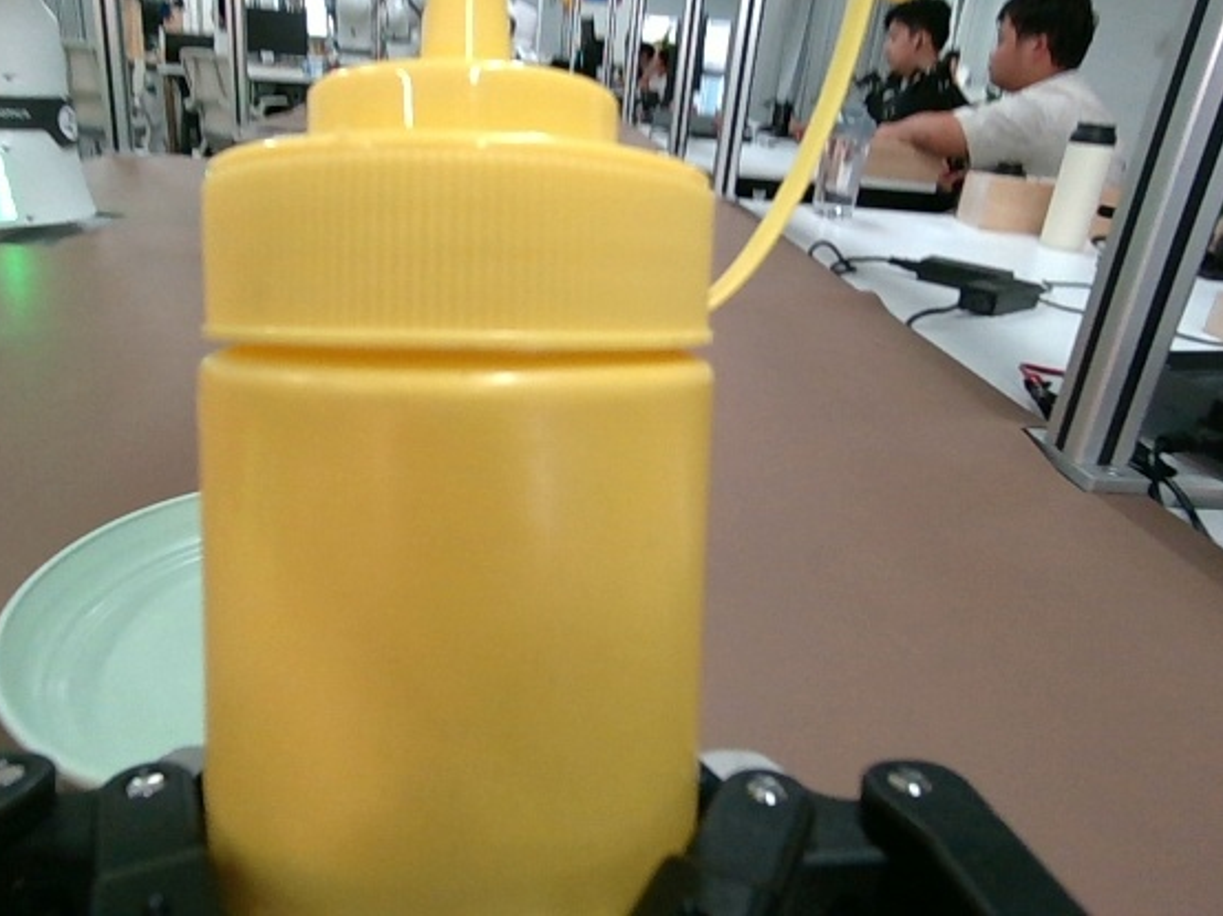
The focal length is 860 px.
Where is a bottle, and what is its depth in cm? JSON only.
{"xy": [455, 391], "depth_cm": 8.0}
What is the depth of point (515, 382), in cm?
8.1
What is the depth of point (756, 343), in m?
0.79
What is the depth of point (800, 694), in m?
0.34
